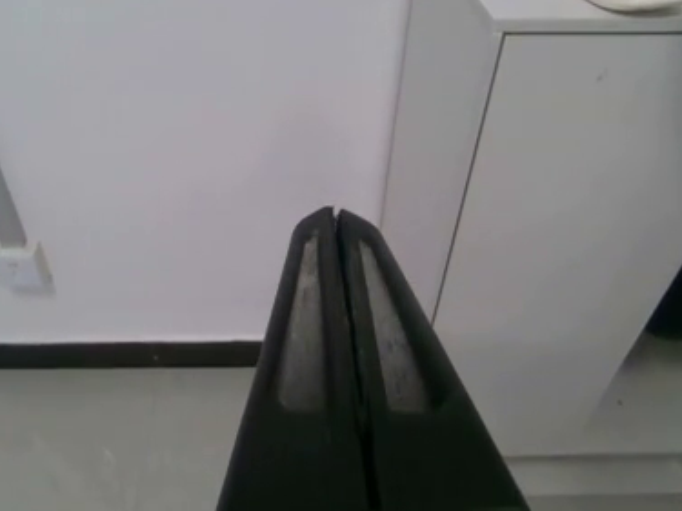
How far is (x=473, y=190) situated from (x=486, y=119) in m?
0.060

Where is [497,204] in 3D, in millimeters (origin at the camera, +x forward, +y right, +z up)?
(473, 120, 40)

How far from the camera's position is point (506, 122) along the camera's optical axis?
422 mm

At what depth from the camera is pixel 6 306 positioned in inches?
32.34

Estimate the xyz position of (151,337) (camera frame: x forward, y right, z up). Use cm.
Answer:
(89.4, -29.6, -12.7)

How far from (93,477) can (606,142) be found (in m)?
0.763

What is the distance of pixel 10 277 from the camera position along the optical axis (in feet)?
2.492

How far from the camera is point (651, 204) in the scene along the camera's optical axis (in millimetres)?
498

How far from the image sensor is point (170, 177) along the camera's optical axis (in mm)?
709

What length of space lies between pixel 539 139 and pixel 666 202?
5.56 inches

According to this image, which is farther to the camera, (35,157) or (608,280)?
(35,157)

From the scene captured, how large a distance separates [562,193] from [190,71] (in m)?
0.397

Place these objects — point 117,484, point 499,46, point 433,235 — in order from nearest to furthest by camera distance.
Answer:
point 499,46, point 433,235, point 117,484

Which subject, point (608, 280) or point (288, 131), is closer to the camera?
point (608, 280)

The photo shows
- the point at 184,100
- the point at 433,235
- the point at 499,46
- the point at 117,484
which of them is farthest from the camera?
the point at 117,484

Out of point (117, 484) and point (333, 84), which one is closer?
point (333, 84)

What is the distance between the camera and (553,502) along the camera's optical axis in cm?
87.2

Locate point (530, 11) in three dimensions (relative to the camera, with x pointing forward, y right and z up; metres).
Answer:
(0.383, 0.118, 0.154)

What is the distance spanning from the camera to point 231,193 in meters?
0.736

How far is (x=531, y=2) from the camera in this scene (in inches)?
15.50

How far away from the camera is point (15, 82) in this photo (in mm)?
607

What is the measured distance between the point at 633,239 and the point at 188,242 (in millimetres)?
521

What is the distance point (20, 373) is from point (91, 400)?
131 mm
